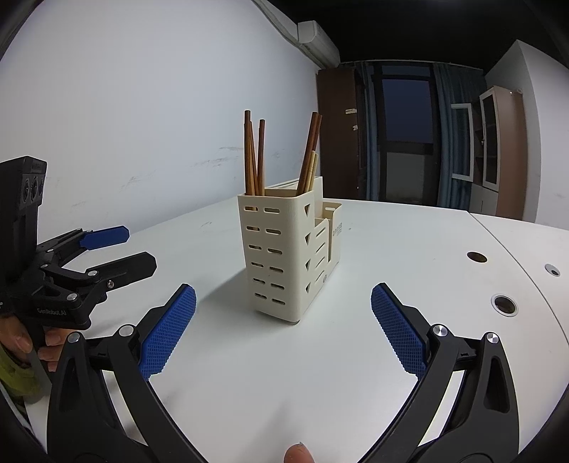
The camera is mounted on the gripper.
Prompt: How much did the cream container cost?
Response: Can't tell from the photo.

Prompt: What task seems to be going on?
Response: Someone seems to be using hand-held grippers around a container of sticks on a white table.

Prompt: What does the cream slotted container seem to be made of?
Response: It seems to be made of plastic.

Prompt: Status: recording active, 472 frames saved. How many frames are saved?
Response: The status says 472 frames are saved.

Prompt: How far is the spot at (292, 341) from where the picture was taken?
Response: 229 millimetres.

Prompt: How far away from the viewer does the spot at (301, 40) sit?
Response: 1544 millimetres.

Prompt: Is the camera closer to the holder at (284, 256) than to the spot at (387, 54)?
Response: Yes.

